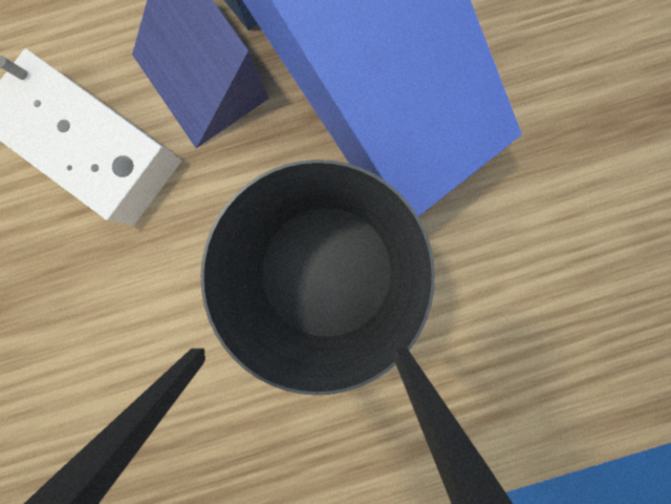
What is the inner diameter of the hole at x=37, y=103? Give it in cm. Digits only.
0.6
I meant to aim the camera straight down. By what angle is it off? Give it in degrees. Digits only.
3
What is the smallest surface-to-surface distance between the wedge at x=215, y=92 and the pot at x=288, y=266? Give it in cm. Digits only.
8.8
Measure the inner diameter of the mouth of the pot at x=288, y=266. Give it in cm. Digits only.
10.4
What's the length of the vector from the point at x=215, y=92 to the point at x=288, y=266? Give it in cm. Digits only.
13.2
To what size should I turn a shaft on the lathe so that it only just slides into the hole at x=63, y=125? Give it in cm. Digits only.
1.0
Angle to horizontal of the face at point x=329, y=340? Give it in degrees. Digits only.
86
